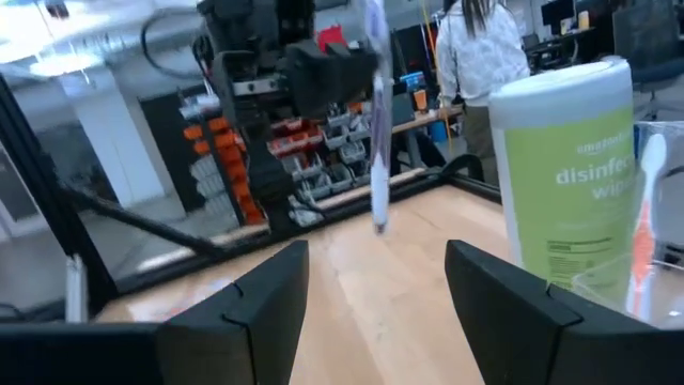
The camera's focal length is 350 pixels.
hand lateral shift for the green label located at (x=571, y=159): right 166 mm
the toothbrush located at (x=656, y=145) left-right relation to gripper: right
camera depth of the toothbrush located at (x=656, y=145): 255 mm
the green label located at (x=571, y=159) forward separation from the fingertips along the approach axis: 163 mm
